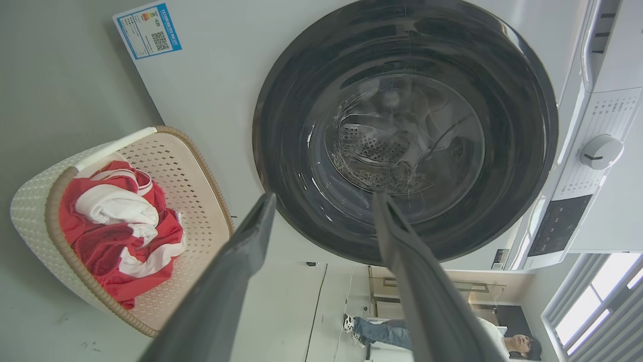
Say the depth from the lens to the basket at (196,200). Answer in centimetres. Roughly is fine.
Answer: 49cm.
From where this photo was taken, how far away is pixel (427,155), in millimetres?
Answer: 458mm.
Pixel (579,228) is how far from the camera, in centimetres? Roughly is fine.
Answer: 48cm.
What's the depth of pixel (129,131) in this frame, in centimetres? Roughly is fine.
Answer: 46cm.
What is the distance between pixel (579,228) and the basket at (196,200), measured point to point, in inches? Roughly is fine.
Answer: 31in.
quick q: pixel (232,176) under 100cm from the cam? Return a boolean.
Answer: True
